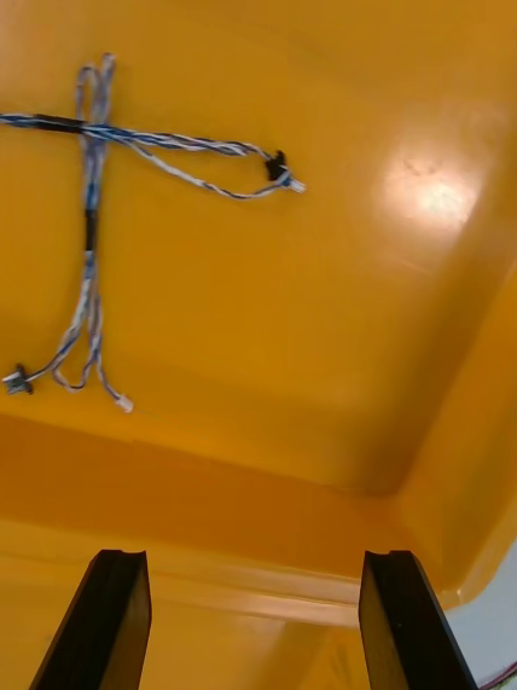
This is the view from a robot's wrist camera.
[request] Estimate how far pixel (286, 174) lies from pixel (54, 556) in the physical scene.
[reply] 18.7 cm.
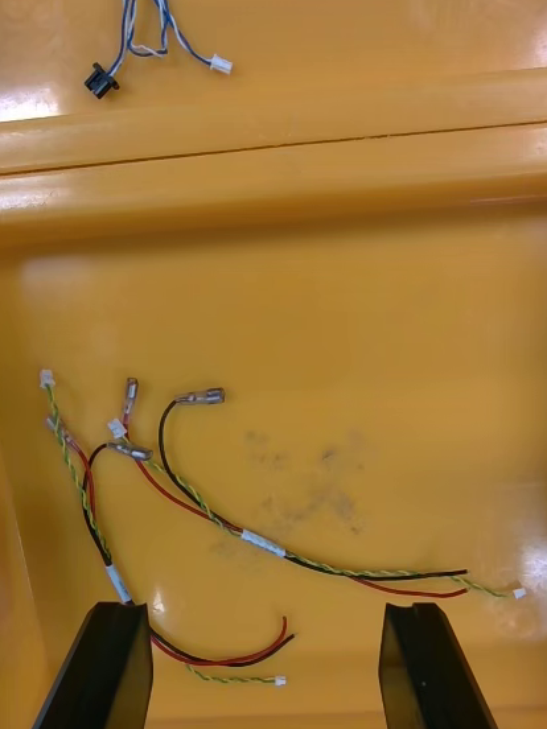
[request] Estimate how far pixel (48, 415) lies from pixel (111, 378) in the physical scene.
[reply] 3.7 cm.
